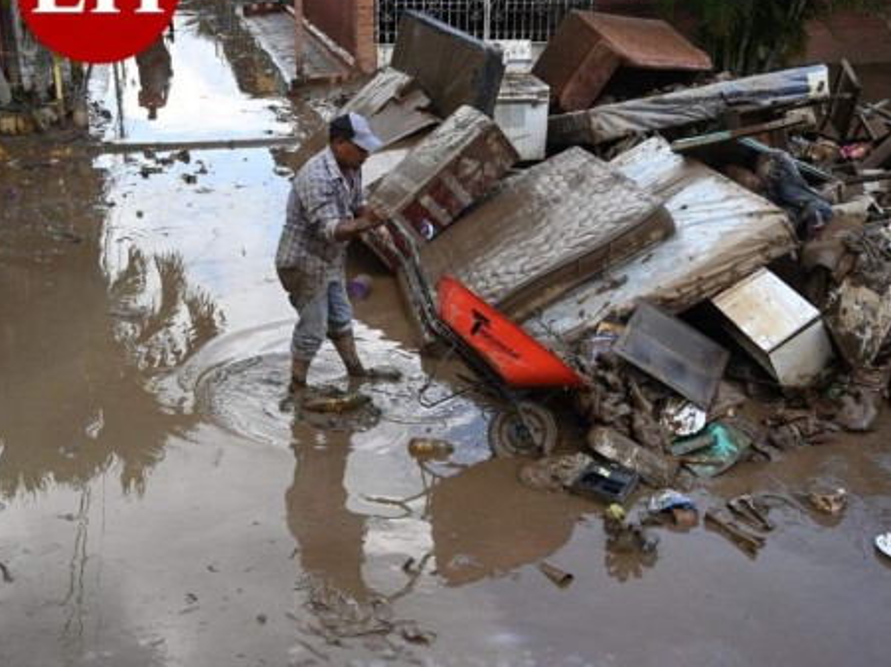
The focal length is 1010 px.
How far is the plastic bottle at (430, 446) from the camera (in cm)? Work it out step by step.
Edge pixels: (407, 446), (453, 449)
Real span: about 25.8 cm
Span in pixels = sqrt((453 - 407)^2 + (449 - 446)^2) = 46 px
Distance from the camera = focal length * real span / span in pixels = 1010 * 25.8 / 46 = 566.5 cm
